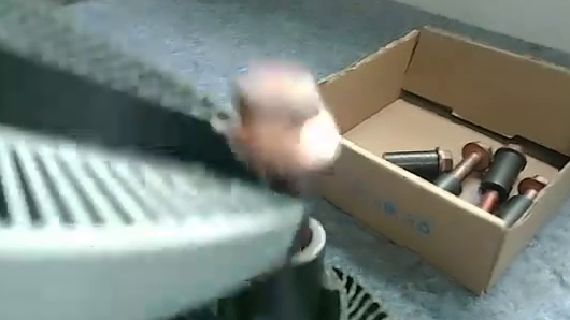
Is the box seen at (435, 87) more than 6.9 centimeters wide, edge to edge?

yes

